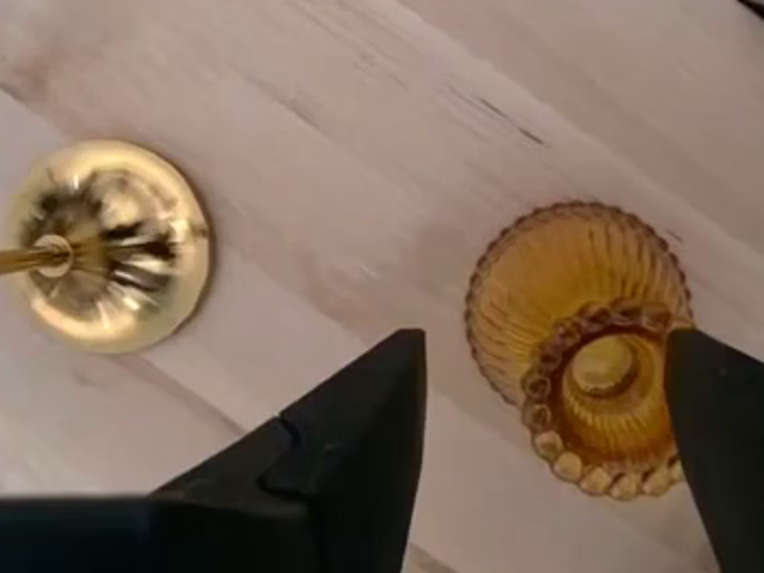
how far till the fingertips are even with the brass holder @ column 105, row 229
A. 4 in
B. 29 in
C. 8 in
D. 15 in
A

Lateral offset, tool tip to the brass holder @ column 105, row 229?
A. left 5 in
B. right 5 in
A

